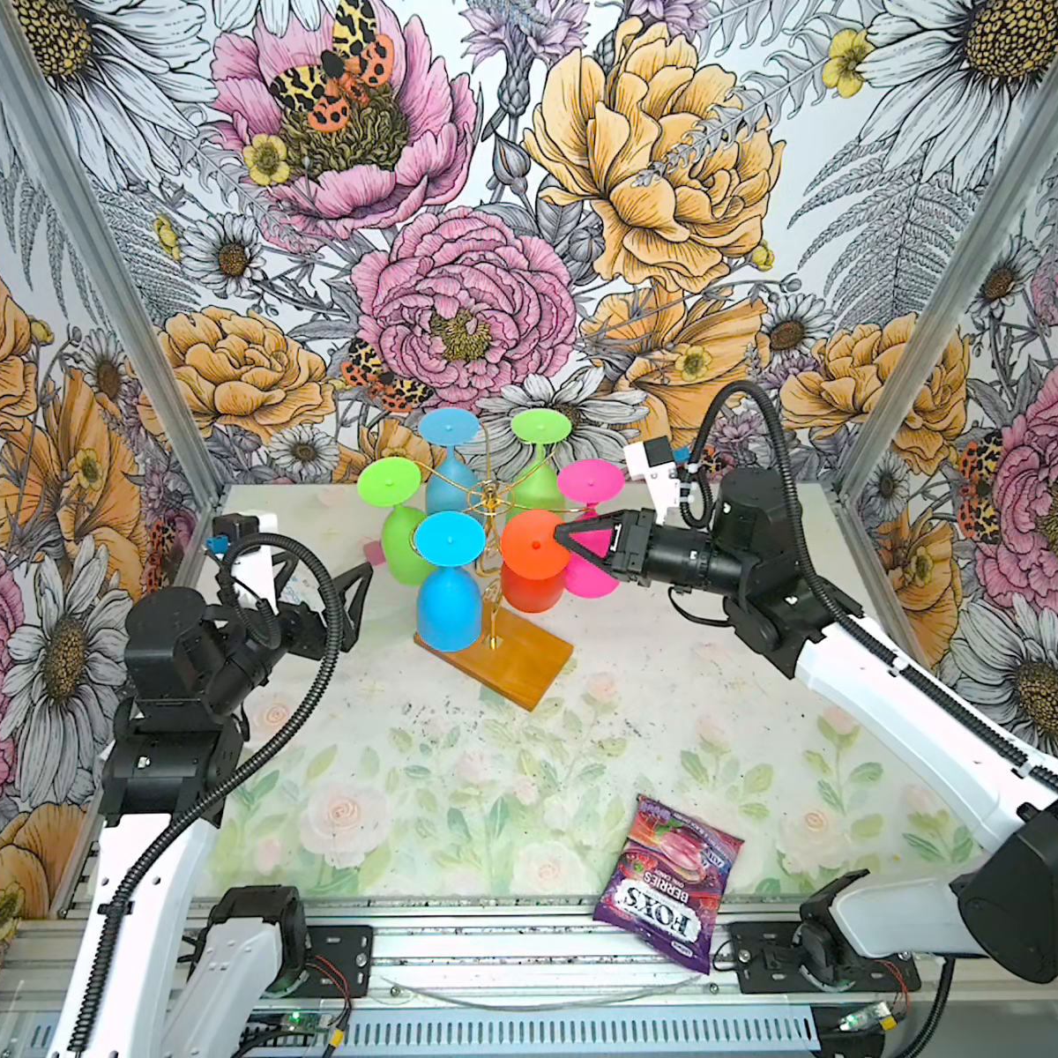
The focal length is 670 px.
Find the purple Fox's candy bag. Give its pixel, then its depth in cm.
(668, 883), 78.9 cm
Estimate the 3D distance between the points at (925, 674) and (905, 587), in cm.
72.9
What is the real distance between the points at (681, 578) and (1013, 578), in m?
0.568
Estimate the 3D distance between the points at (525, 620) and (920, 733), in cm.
62.1
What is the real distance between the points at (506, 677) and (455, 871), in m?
0.265
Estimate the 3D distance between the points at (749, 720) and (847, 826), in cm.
17.2
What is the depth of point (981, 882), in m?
0.449
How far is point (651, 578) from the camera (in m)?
0.668
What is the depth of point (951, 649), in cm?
101.5
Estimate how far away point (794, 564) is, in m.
0.604
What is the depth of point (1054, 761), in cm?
44.6
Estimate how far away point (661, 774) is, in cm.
90.4
